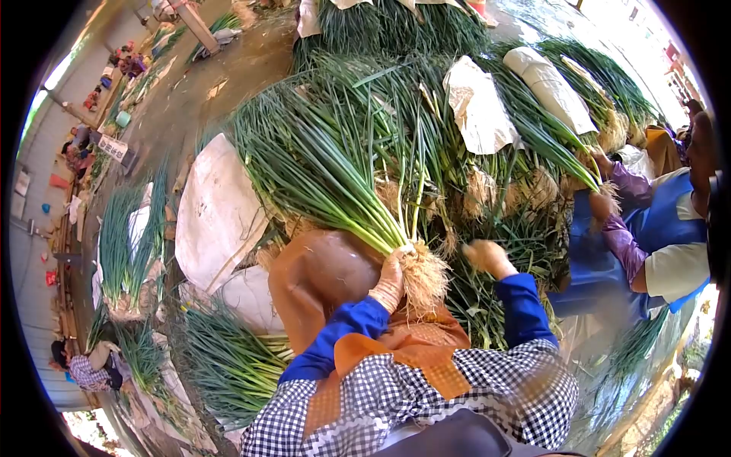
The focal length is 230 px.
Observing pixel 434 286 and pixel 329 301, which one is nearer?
pixel 434 286

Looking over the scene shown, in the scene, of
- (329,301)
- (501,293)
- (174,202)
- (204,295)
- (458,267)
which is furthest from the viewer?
(174,202)

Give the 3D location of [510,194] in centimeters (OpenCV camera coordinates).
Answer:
(52.1, -13.4, 73.5)

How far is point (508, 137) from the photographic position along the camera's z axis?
2.246 feet

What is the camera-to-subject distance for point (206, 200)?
0.794 metres

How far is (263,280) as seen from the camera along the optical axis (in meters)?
0.835

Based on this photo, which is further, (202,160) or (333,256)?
(202,160)

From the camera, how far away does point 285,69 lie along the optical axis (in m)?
1.185

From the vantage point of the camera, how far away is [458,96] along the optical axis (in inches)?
27.23

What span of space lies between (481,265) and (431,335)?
0.720ft

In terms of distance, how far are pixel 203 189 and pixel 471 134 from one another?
3.478 ft

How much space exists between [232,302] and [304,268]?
2.071 ft

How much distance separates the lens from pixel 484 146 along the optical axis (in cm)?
67.4

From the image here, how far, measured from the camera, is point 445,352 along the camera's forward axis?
11.93 inches

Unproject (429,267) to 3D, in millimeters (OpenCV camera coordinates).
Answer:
(132, 78, 490)

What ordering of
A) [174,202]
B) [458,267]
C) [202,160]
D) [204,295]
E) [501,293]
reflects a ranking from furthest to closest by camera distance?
1. [174,202]
2. [204,295]
3. [202,160]
4. [458,267]
5. [501,293]

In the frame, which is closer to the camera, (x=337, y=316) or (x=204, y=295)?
(x=337, y=316)

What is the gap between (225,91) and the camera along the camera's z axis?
1297mm

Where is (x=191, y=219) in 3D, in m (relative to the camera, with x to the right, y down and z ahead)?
(-0.806, -0.054, 0.841)

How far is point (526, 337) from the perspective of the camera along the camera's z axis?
35.3 centimetres

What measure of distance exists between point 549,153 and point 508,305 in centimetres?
71.3

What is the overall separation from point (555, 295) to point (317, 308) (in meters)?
0.872

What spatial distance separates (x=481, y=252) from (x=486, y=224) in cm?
23.2
